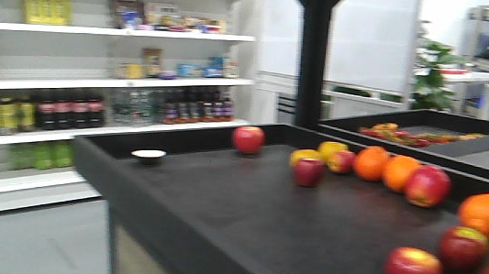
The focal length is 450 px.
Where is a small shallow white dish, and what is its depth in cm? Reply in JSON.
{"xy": [146, 156], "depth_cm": 106.1}
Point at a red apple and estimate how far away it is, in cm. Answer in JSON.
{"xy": [411, 269], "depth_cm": 61.9}
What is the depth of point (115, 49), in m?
3.20
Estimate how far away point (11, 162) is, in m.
2.99
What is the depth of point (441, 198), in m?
0.91
